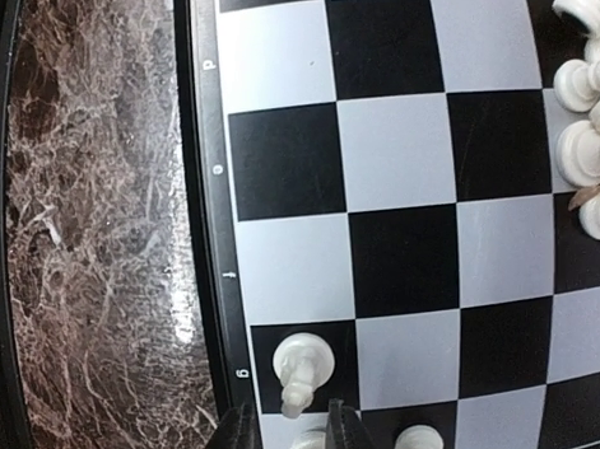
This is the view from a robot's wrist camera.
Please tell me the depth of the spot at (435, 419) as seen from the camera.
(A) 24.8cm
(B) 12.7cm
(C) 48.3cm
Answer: (B) 12.7cm
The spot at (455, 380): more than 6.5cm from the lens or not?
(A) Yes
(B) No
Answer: (A) Yes
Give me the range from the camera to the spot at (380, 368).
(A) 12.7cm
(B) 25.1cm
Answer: (A) 12.7cm
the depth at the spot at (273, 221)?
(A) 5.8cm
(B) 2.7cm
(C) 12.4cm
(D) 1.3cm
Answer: (C) 12.4cm
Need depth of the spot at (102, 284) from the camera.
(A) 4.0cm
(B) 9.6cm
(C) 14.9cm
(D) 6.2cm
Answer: (C) 14.9cm
